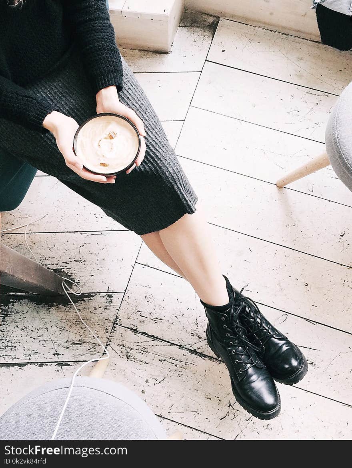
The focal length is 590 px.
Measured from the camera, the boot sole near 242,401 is one hundred forty-five centimetres away.
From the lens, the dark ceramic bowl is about one hundred eleven centimetres away.
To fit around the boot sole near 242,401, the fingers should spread ten centimetres.
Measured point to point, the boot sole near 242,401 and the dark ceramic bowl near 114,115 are seventy-seven centimetres apart.
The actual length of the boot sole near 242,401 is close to twenty-six centimetres.
